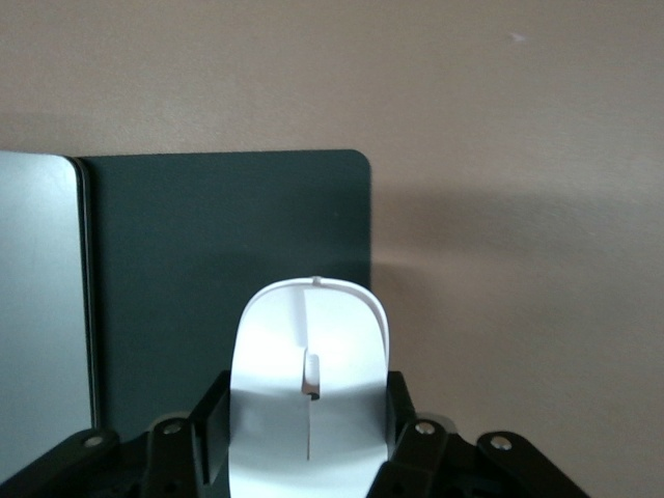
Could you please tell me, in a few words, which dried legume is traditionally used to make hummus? Chickpeas
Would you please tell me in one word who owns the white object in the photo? Unknown
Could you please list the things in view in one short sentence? A white computer mouse, a dark flat pad, a grey flat object with a rounded corner and black gripper fingers are on or above a tan surface.
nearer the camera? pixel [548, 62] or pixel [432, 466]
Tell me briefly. Pixel [432, 466], I think.
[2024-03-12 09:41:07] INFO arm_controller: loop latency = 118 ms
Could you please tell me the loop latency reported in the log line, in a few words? 118 ms
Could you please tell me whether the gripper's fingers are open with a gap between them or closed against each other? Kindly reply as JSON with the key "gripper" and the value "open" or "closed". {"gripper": "open"}
